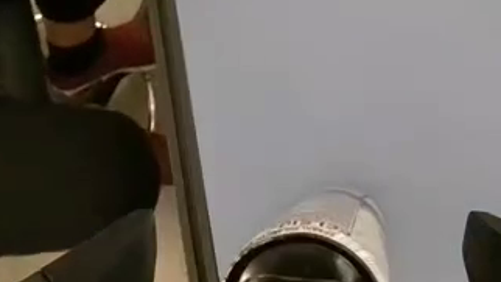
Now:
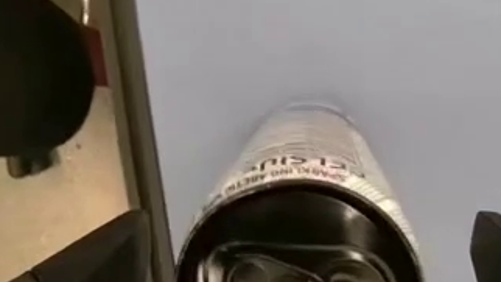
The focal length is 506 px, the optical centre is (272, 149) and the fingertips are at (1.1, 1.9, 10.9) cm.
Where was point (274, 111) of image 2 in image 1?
[305, 195]
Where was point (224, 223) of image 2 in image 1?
[252, 262]
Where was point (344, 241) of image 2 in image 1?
[333, 277]
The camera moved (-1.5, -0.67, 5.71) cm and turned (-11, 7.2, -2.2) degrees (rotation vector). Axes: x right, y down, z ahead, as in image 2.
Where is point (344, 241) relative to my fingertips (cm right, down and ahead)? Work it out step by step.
In image 1: (333, 277)
Lens distortion: small
Corrected for the turn = (333, 277) rotated by (11, -7.2, 2.2) degrees = (265, 178)
Parallax in x = 265 - 344 = -79 px
Pixels from centre = 265 - 272 = -7 px
Depth = (focal length · move right - pixels from centre · move ahead) / parallax = (506 · (-1.5) - (-7) · 5.71) / (-79) = (-759 - (-39.97)) / (-79) = -719.03 / (-79) = 9.1 cm
Right of the camera = (x - centre x) · depth / focal length = (344 - 272) · 9.1 / 506 = 1.3 cm
Down from the camera = (y - centre y) · depth / focal length = (241 - 149) · 9.1 / 506 = 1.7 cm
Offset = (right, down, depth) - fingertips = (1.3, 1.7, 9.1) - (1.1, 1.9, 10.9) = (0.2, -0.2, -1.8) cm
Would closing now pinch that exact spot? yes
